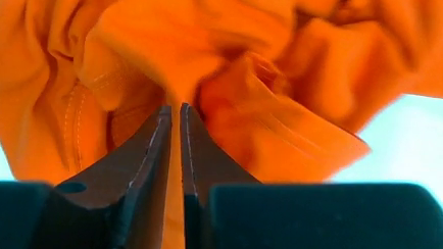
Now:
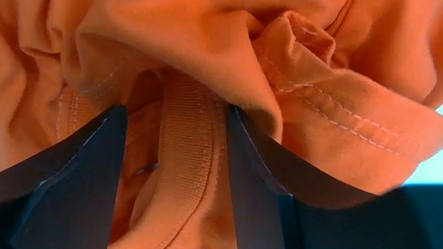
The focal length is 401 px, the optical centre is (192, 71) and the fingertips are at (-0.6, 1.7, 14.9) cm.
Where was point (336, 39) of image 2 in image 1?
[284, 72]
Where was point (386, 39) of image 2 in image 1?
[317, 73]
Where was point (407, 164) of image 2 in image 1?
[328, 169]
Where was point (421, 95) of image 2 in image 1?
[340, 117]
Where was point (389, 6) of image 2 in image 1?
[320, 49]
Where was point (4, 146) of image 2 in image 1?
[25, 127]
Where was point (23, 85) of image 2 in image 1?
[46, 80]
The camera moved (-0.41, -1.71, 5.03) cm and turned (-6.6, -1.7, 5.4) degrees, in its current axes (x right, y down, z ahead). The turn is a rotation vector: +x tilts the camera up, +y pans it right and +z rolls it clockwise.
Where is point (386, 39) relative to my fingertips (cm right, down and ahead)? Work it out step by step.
In image 1: (317, 73)
Lens distortion: small
Corrected for the turn = (317, 73) rotated by (6.6, 1.7, -5.4) degrees = (329, 14)
Disparity in x = 329 - 386 = -57 px
Pixels from centre = 329 - 192 = 137 px
Depth = (focal length · move right - pixels from centre · move ahead) / disparity = (401 · (-0.41) - 137 · 5.03) / (-57) = (-164.41 - 689.11) / (-57) = -853.52 / (-57) = 15.0 cm
Right of the camera = (x - centre x) · depth / focal length = (386 - 192) · 15.0 / 401 = 7.3 cm
Down from the camera = (y - centre y) · depth / focal length = (39 - 71) · 15.0 / 401 = -1.2 cm
From the fingertips = (right, down, depth) - fingertips = (7.3, -1.2, 15.0) - (-0.6, 1.7, 14.9) = (7.9, -2.9, 0.1) cm
Would the fingertips close on that exact spot? no
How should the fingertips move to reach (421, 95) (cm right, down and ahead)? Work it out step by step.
In image 1: (340, 117)
Lens distortion: small
Corrected for the turn = (340, 117) rotated by (6.6, 1.7, -5.4) degrees = (354, 56)
Disparity in x = 354 - 421 = -67 px
Pixels from centre = 354 - 192 = 162 px
Depth = (focal length · move right - pixels from centre · move ahead) / disparity = (401 · (-0.41) - 162 · 5.03) / (-67) = (-164.41 - 814.86) / (-67) = -979.27 / (-67) = 14.6 cm
Right of the camera = (x - centre x) · depth / focal length = (421 - 192) · 14.6 / 401 = 8.3 cm
Down from the camera = (y - centre y) · depth / focal length = (95 - 71) · 14.6 / 401 = 0.9 cm
From the fingertips = (right, down, depth) - fingertips = (8.3, 0.9, 14.6) - (-0.6, 1.7, 14.9) = (8.9, -0.8, -0.3) cm
Would the fingertips close on that exact spot? no
